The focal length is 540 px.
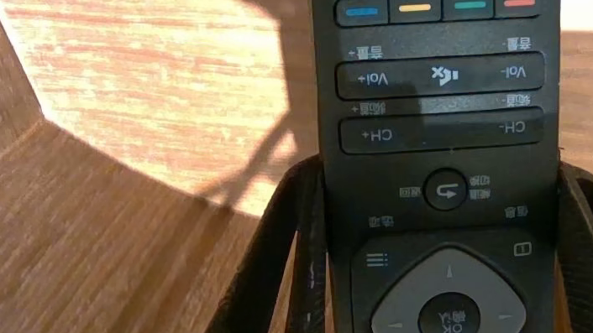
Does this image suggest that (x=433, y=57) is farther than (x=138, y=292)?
No

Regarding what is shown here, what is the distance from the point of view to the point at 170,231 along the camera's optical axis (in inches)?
9.10

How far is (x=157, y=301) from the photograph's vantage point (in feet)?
0.685

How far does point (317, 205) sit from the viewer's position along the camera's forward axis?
0.101 metres

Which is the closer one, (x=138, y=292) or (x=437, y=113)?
(x=437, y=113)

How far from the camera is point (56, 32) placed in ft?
0.695

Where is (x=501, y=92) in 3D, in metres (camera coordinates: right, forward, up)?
(0.039, 0.098, 0.014)

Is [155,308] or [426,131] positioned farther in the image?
[155,308]

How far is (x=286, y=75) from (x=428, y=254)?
0.107 meters

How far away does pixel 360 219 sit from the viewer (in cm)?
10.4

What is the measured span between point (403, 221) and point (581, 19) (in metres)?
0.096

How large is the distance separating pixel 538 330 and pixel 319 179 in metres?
0.053

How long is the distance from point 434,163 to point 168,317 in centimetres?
13.9

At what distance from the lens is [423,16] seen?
0.317 ft

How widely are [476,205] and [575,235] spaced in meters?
0.019

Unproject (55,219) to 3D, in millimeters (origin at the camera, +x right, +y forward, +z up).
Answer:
(-90, 219, -20)

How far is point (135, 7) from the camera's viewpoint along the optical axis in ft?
0.638

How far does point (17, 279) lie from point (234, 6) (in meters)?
0.120

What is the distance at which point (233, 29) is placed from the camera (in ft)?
0.618

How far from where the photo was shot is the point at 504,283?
99 mm

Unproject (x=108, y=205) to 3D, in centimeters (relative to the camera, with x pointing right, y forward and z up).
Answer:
(-7.5, 23.1, -1.6)

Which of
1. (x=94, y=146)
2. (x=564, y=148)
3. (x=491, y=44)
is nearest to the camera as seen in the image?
(x=491, y=44)

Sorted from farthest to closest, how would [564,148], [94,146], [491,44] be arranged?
[94,146] → [564,148] → [491,44]
